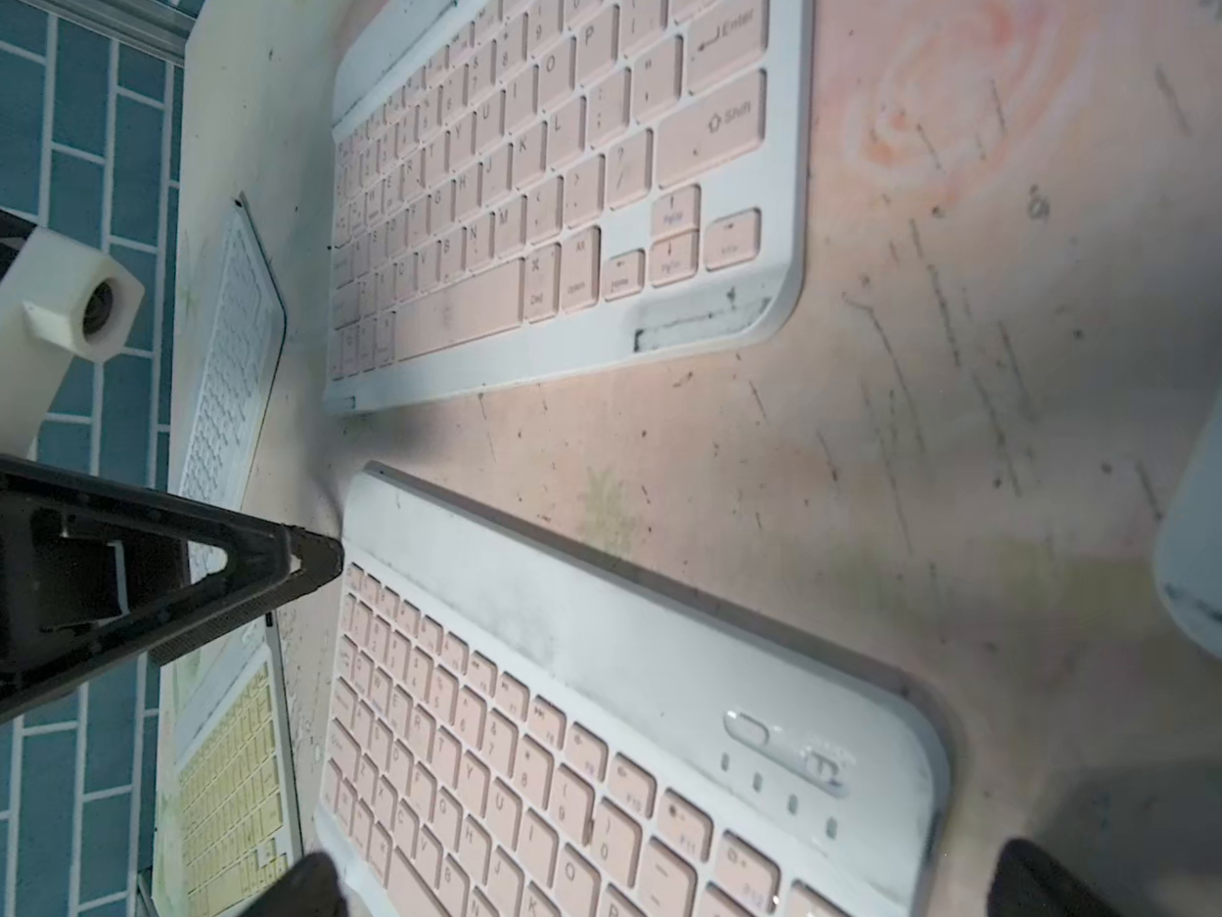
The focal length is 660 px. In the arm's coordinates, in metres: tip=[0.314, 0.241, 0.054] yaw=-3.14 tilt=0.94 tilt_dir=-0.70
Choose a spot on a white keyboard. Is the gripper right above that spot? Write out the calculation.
White keyboard: pixel (573, 151)
Where the gripper would land: (813, 802)
Offset right in the picture ≈ -0.066 m
Offset up in the picture ≈ 0.143 m
Picture right, in the arm's axes = (cos(yaw), sin(yaw)) = (cos(-3.14), sin(-3.14)) = (-1.000, -0.002)
Picture up, in the arm's axes = (-sin(yaw), cos(yaw)) = (0.002, -1.000)
Move = offset right · picture right + offset up · picture up = -0.066 · (-1.000, -0.002) + 0.143 · (0.002, -1.000) = (0.066, -0.143) m
New position = tip + move = (0.314, 0.241) + (0.066, -0.143) = (0.380, 0.098) m
Distance to move = √(0.066² + (-0.143)²) = 0.157 m
Lined up (within 0.02 m)? 0.157 ≥ 0.02, so no
